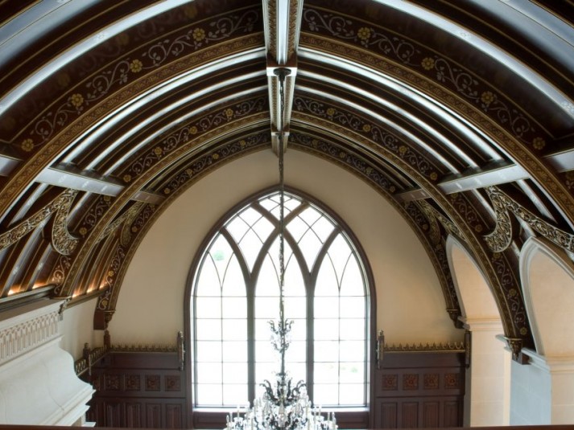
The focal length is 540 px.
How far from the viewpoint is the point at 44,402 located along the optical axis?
5.50 m

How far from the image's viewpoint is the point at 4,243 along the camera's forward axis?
4.78 m

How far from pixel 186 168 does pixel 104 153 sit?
12.7 ft

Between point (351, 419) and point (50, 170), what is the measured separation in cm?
718

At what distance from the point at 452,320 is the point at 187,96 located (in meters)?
6.46

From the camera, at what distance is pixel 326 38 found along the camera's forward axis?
3.92 meters

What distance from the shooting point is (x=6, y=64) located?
303 cm

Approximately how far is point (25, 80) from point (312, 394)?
7957mm

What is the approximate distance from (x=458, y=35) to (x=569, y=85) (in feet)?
2.30

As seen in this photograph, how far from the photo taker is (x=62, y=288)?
22.5 feet

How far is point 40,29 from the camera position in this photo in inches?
116

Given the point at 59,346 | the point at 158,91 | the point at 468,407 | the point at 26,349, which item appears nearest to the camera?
the point at 158,91

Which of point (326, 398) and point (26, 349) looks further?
point (326, 398)

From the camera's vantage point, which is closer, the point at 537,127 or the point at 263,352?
the point at 537,127

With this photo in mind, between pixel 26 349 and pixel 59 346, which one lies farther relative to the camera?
pixel 59 346

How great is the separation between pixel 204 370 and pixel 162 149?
15.9ft

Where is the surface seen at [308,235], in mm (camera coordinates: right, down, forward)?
(388, 374, 9597)

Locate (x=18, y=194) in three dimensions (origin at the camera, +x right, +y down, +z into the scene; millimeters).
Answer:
(-1889, -148, 3764)

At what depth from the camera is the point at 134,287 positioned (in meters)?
9.31

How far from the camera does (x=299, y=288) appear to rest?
31.5 feet

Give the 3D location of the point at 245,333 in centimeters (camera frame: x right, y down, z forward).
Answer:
(-75, 212, 959)

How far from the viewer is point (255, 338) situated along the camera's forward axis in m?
9.57

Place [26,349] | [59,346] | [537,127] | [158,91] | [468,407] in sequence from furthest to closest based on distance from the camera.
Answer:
[468,407] → [59,346] → [26,349] → [158,91] → [537,127]
